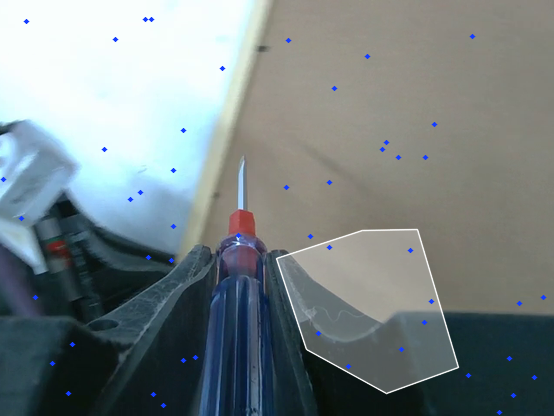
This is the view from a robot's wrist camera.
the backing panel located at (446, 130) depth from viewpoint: 27 cm
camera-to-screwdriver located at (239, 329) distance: 11 cm
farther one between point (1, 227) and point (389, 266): Point (389, 266)
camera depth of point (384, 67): 28 cm
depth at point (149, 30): 33 cm
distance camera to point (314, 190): 30 cm
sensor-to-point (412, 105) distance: 27 cm
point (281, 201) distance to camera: 30 cm
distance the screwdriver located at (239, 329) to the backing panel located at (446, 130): 22 cm
